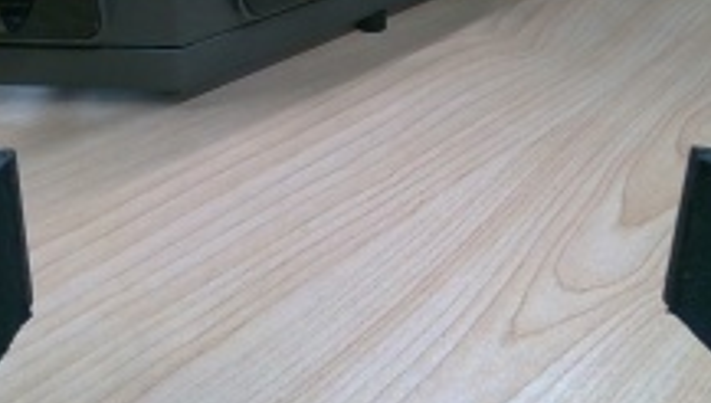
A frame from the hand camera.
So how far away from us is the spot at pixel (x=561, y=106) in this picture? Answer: 33.2 centimetres.
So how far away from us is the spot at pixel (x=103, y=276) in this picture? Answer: 22.6 centimetres.
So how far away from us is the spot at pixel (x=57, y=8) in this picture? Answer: 27.5 centimetres.
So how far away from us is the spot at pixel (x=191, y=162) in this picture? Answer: 28.2 centimetres.
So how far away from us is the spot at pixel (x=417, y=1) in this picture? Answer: 42.7 centimetres.
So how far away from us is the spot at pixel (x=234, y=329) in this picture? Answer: 21.3 centimetres.
